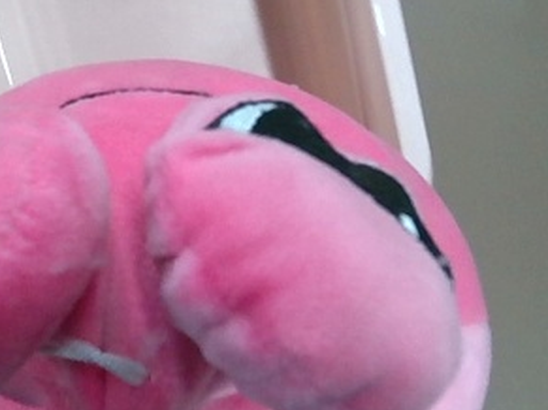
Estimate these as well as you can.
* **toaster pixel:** not in frame
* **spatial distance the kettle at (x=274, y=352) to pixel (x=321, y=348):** no kettle visible
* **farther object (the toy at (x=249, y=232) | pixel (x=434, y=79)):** pixel (x=434, y=79)
